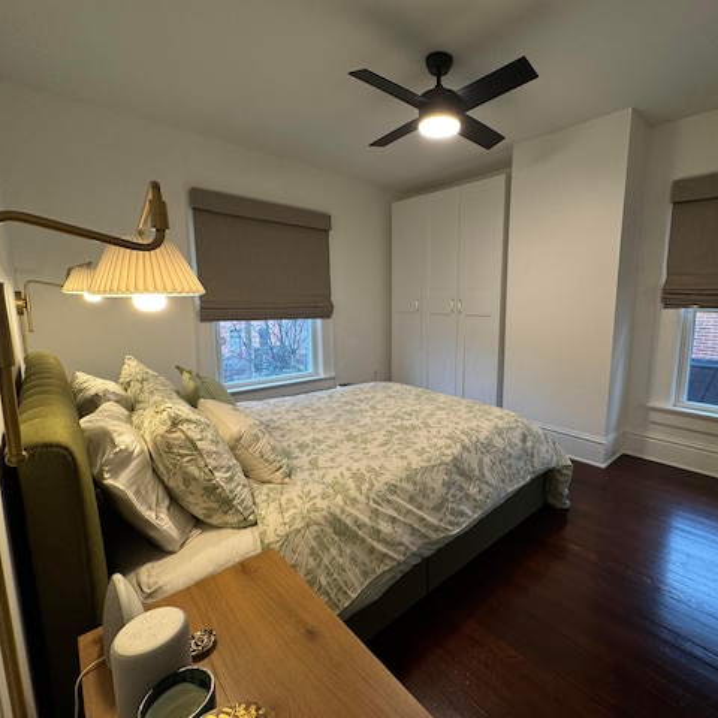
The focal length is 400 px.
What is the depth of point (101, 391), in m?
1.671
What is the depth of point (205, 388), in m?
2.064
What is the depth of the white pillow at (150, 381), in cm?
175.6
